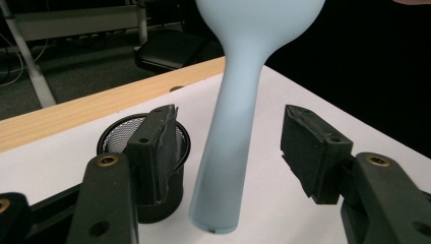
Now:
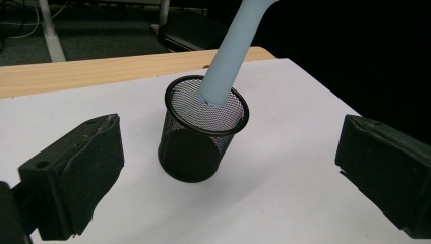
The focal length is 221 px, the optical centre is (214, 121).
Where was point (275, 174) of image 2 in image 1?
[246, 195]
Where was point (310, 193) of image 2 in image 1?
[285, 209]
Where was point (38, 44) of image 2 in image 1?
[25, 88]
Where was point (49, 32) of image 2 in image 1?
[34, 74]
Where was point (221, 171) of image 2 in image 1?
[186, 203]
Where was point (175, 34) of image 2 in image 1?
[151, 55]
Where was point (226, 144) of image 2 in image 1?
[173, 183]
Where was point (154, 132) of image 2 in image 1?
hidden
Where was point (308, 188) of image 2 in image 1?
[283, 204]
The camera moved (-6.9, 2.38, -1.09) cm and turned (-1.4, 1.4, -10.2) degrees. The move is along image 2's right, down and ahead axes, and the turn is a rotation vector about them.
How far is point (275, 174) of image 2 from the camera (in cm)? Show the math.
Match in image 1: (246, 195)
Lens distortion: small
With the camera's turn undone = (246, 195) rotated by (1.4, -1.4, 10.2) degrees = (227, 193)
Shift in x = 227 - 275 = -48 px
Pixels from centre = 227 - 214 = 13 px
Depth = (focal length * move right - pixels from centre * move ahead) / shift = (221 * (-6.9) - 13 * (-1.09)) / (-48) = (-1524.9 - (-14.17)) / (-48) = -1510.73 / (-48) = 31.5 cm
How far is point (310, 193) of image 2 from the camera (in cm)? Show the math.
Match in image 1: (285, 209)
Lens distortion: small
With the camera's turn undone = (285, 209) rotated by (1.4, -1.4, 10.2) degrees = (263, 213)
Shift in x = 263 - 310 = -47 px
Pixels from centre = 263 - 214 = 49 px
Depth = (focal length * move right - pixels from centre * move ahead) / shift = (221 * (-6.9) - 49 * (-1.09)) / (-47) = (-1524.9 - (-53.41)) / (-47) = -1471.49 / (-47) = 31.3 cm
